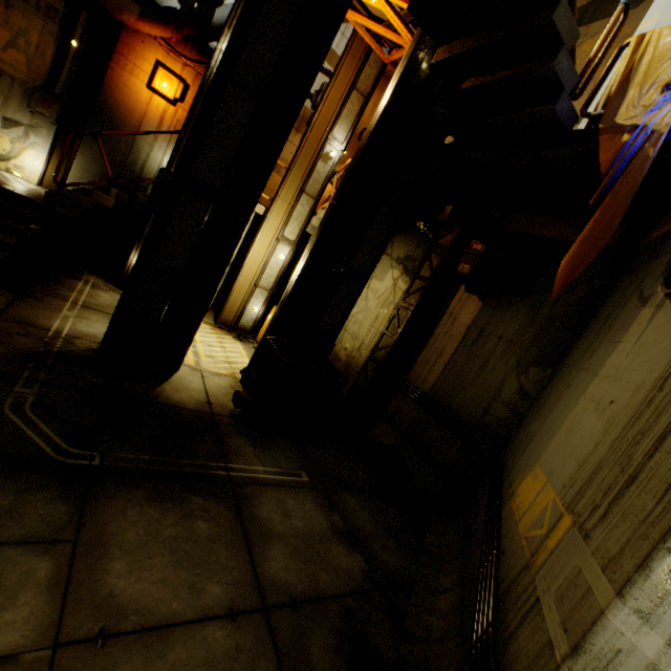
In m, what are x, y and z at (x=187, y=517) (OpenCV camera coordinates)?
(-1.51, 1.85, 3.42)

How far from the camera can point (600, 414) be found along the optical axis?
125 inches

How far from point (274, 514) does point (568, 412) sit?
3684 mm

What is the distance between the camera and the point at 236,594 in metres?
2.95

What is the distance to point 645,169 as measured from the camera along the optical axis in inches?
140

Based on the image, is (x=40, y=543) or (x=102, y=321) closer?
(x=40, y=543)

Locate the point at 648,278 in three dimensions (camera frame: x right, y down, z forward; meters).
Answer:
(3.73, -0.68, 4.00)

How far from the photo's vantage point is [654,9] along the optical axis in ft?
20.1

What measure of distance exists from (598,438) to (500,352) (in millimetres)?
3513

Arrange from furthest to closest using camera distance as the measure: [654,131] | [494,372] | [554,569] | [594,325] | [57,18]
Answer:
1. [57,18]
2. [494,372]
3. [594,325]
4. [654,131]
5. [554,569]

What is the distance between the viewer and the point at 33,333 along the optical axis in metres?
4.94

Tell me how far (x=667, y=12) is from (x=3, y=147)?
14.4 m

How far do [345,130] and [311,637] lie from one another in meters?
10.6

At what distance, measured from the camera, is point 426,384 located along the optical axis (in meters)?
7.40

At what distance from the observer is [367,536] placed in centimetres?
453

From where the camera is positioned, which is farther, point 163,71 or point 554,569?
point 163,71

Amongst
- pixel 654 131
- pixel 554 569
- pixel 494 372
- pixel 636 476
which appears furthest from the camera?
pixel 494 372

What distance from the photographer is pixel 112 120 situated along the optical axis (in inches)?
356

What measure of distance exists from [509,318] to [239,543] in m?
5.78

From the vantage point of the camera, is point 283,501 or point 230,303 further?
point 230,303

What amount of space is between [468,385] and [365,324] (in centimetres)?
374

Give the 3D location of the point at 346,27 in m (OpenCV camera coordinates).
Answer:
(0.35, -9.79, 10.67)

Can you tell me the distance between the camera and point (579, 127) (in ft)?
21.5
